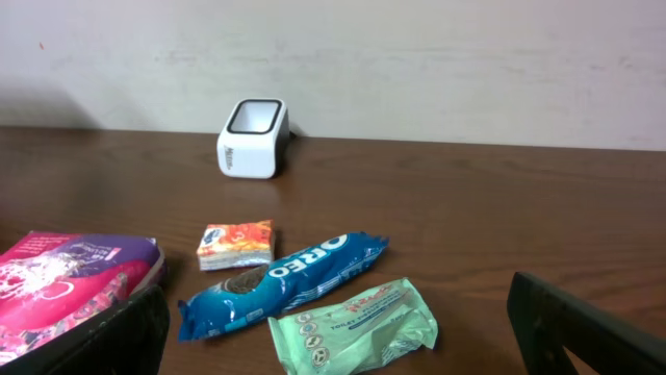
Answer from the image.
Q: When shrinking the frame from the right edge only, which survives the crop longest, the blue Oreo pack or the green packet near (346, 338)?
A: the blue Oreo pack
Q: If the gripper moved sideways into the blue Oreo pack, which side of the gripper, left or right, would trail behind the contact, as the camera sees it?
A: right
